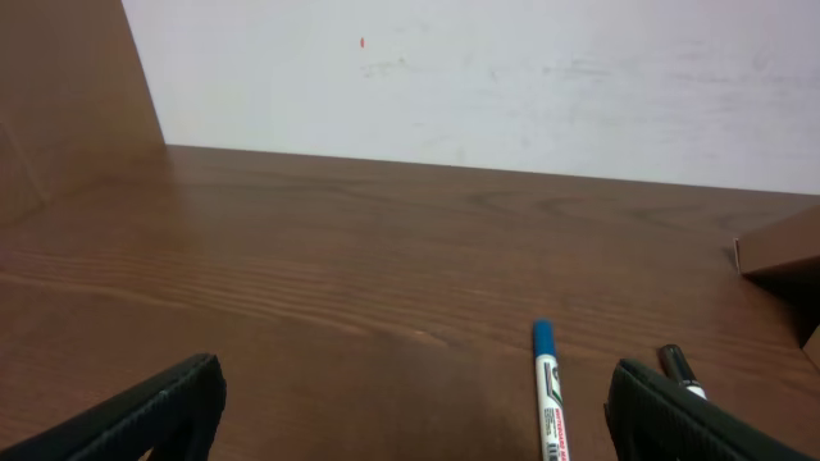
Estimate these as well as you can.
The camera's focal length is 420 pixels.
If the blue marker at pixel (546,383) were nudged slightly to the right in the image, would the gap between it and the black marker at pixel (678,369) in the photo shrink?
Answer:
Yes.
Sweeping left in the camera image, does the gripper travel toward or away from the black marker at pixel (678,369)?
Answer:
Away from.
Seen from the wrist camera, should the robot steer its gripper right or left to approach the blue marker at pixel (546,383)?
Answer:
Right.
